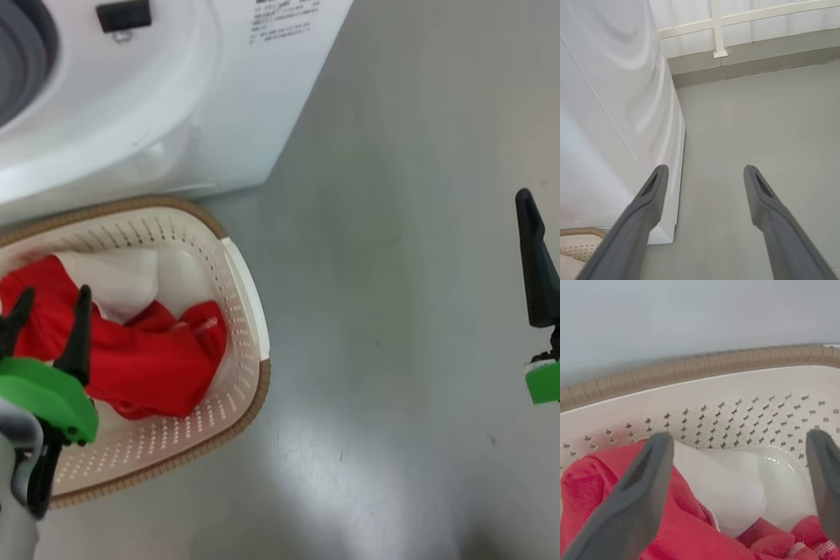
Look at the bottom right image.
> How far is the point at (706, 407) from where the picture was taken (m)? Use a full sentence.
The camera is separated from the point at (706, 407) by 0.237 m.
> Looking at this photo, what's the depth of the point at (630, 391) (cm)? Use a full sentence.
The point at (630, 391) lies at roughly 20.6 cm from the camera.
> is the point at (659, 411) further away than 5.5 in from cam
Yes.
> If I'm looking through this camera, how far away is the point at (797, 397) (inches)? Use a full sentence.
The range from the camera to the point at (797, 397) is 9.0 in.
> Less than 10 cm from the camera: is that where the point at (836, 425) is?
No.
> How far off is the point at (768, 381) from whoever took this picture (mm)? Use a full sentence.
The range from the camera to the point at (768, 381) is 220 mm.
